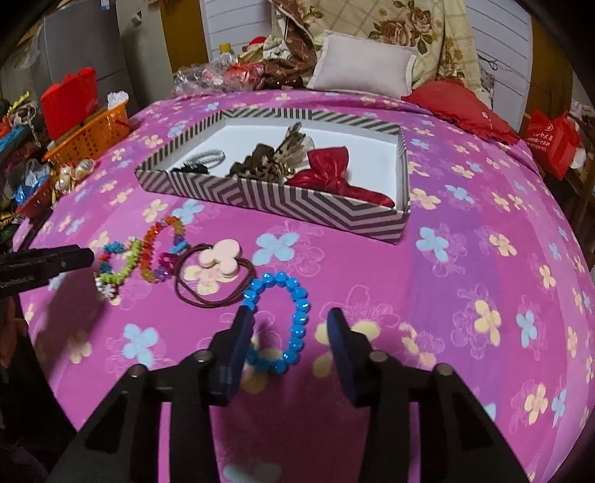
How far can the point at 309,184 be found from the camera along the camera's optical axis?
208 mm

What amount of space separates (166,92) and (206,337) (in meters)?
1.792

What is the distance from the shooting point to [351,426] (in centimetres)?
10.0

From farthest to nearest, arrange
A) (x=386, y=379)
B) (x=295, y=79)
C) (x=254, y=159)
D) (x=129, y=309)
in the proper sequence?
1. (x=295, y=79)
2. (x=254, y=159)
3. (x=129, y=309)
4. (x=386, y=379)

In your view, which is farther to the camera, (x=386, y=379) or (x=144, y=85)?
(x=144, y=85)

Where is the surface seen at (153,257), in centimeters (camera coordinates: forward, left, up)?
(19.3, 12.9, -0.3)

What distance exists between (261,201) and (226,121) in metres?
0.292

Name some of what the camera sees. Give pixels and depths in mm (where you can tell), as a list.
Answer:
- striped box [282, 200]: 192 mm
- blue bead bracelet [297, 319]

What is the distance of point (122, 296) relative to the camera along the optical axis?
0.546 ft

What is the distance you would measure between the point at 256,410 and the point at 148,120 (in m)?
0.845

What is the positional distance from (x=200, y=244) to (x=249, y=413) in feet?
0.472

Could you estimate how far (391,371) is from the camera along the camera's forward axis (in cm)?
6.6

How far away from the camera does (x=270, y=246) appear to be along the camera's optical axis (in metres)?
0.190

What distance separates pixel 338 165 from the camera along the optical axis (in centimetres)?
21.7

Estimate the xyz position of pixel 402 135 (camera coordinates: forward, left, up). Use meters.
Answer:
(0.247, -0.155, 0.160)

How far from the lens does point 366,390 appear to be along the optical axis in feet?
0.211

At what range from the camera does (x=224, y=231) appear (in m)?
0.204

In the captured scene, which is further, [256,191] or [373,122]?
[373,122]
